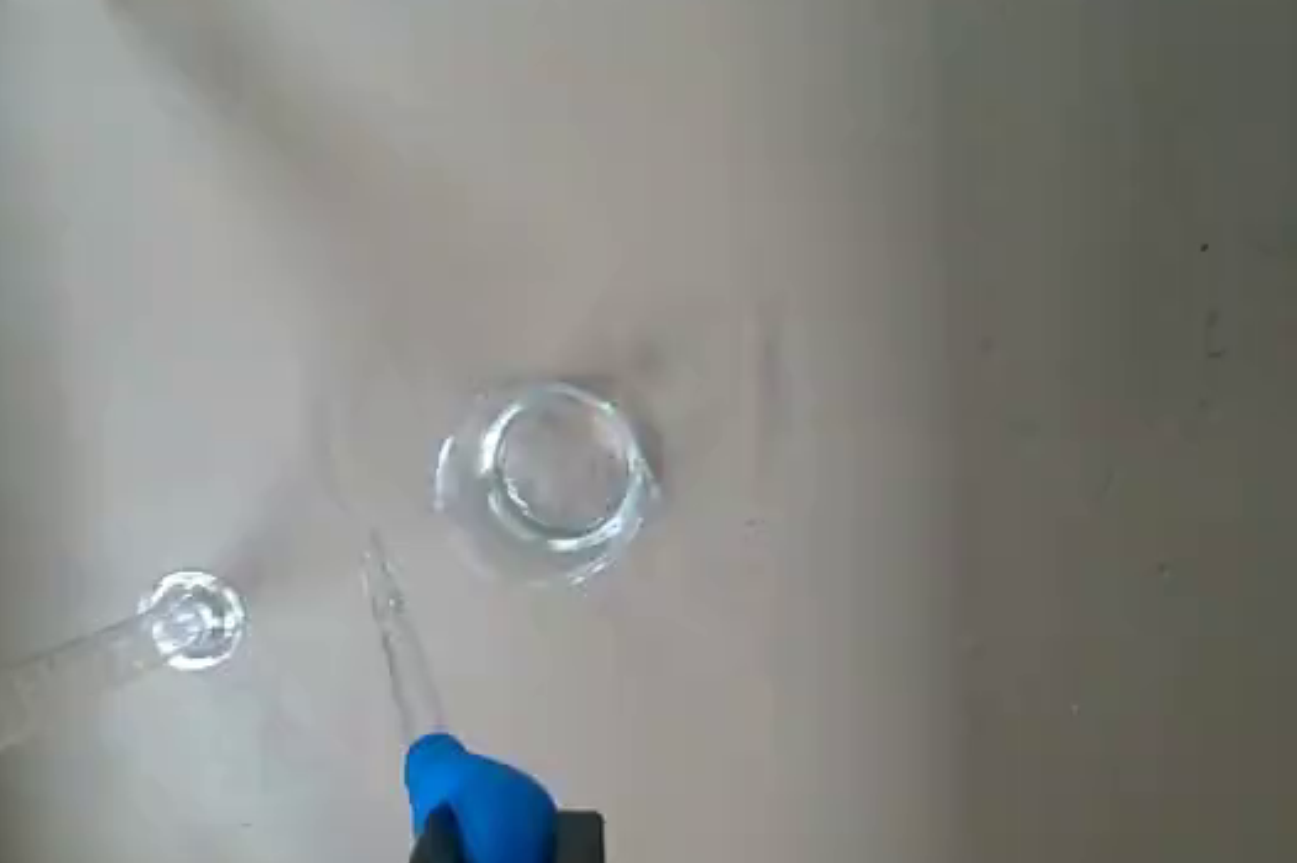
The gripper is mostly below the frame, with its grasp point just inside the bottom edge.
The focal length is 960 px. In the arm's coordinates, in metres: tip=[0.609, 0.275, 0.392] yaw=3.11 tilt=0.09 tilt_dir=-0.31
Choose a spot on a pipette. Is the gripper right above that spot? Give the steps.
Pipette: at (447, 750)
Going straight down, the gripper lands at: (518, 856)
Error right in the picture ≈ -0.012 m
Error up in the picture ≈ 0.017 m
Picture right, in the arm's axes = (cos(yaw), sin(yaw)) = (cos(3.11), sin(3.11)) = (-1.000, 0.032)
Picture up, in the arm's axes = (-sin(yaw), cos(yaw)) = (-0.032, -1.000)
Move = error right × picture right + error up × picture up = -0.012 × (-1.000, 0.032) + 0.017 × (-0.032, -1.000) = (0.011, -0.017) m
Goal = tip + move = (0.609, 0.275) + (0.011, -0.017) = (0.620, 0.258) m
Length of the move = √(0.011² + (-0.017)²) = 0.02025 m
Lined up (within 0.02 m)? 0.02025 ≥ 0.02, so no
